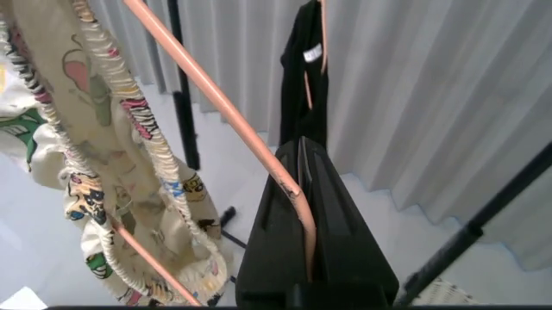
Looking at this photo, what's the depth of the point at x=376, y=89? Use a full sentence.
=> In camera coordinates, the point at x=376, y=89 has a depth of 120 cm.
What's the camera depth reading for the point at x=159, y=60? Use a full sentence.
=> The distance from the camera to the point at x=159, y=60 comes out to 181 cm.
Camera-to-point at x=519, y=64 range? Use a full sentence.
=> The estimated depth of the point at x=519, y=64 from the camera is 89 cm.
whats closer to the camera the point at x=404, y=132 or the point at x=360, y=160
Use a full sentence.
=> In this photo, of the point at x=404, y=132 and the point at x=360, y=160, the one closer to the camera is the point at x=404, y=132.
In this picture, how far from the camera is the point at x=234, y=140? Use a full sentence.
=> The z-distance from the camera to the point at x=234, y=140 is 169 cm.
